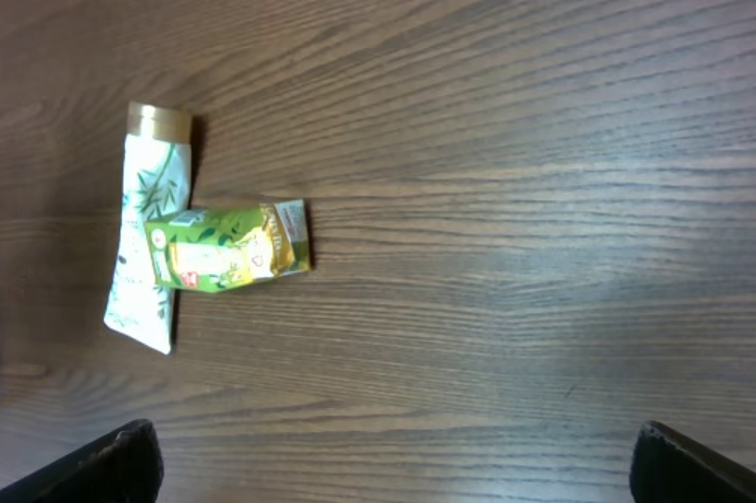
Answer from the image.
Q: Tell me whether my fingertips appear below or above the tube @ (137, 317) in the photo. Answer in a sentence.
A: The fingertips appear below the tube @ (137, 317) in the photo.
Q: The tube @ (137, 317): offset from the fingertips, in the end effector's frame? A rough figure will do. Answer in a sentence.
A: The gripper should go 231 mm to the left, 149 mm down and 305 mm forward.
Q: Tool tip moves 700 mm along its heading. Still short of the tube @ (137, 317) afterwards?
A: No
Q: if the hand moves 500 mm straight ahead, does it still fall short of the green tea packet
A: No
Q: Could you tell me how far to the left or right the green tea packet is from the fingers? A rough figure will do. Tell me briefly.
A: Something like 126 mm to the left.
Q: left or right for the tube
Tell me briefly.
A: Easy: left.
